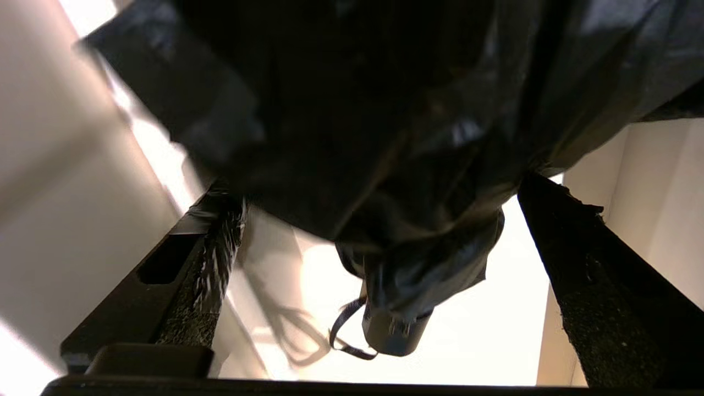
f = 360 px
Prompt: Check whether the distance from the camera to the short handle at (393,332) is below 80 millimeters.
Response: No

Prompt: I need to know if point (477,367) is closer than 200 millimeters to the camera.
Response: No

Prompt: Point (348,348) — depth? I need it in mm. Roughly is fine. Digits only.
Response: 270

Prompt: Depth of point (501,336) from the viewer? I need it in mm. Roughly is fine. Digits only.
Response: 262

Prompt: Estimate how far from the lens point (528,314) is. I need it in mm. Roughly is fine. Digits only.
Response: 248

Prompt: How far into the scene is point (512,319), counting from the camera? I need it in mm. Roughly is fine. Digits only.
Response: 251

